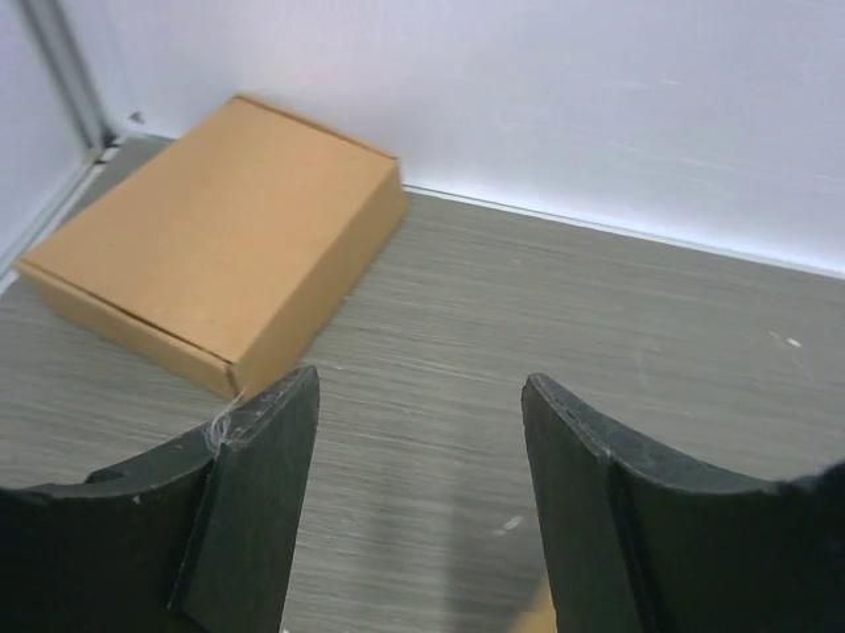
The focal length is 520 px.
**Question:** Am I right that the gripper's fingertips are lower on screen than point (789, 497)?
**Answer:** no

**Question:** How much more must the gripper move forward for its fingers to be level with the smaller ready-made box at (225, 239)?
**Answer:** ~22.0 cm

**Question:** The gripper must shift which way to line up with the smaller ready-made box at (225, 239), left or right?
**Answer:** left

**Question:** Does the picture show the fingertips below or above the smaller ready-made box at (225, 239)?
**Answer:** below

